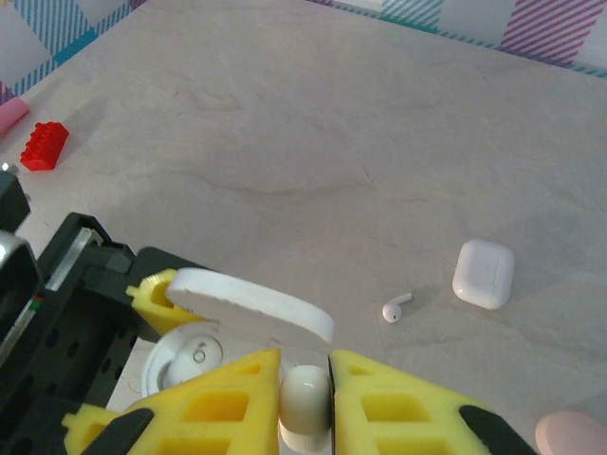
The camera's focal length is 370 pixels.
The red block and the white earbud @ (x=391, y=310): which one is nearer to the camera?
the white earbud
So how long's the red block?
7.0 centimetres
